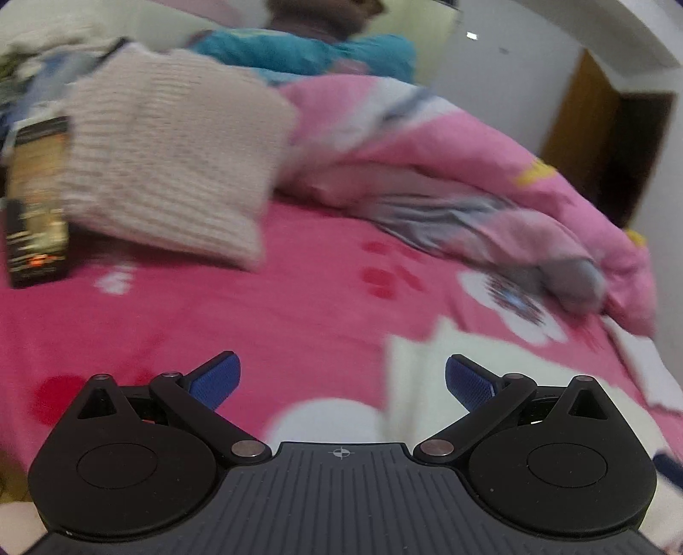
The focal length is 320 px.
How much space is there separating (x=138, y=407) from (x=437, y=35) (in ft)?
8.070

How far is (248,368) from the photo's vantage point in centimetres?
22.0

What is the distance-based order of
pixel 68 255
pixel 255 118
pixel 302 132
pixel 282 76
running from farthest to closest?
pixel 282 76
pixel 302 132
pixel 255 118
pixel 68 255

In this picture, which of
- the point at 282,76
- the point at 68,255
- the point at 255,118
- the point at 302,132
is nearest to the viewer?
the point at 68,255

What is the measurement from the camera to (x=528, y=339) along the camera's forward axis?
44.0 cm

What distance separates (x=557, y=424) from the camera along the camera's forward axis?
0.203 ft

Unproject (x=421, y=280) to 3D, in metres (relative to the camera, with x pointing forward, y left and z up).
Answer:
(0.477, -0.119, 0.003)

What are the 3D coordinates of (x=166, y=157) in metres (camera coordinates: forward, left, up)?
(0.266, 0.175, 0.124)

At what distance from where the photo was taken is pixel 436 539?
0.124 feet

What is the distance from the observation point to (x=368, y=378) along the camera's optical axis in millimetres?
254

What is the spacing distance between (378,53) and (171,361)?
695mm

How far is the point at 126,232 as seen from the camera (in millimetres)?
233

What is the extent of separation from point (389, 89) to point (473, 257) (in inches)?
13.51

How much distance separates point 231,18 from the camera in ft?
3.460

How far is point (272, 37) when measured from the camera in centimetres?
52.3

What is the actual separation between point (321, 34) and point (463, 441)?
1036mm

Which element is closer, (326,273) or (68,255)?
(68,255)

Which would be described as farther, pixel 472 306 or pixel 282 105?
pixel 472 306

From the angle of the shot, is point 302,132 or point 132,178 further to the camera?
point 302,132

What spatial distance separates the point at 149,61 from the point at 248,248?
0.279 meters

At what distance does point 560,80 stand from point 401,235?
2.676 meters

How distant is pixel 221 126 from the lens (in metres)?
0.326

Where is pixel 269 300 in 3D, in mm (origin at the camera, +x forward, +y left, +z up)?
(297, 69, -17)
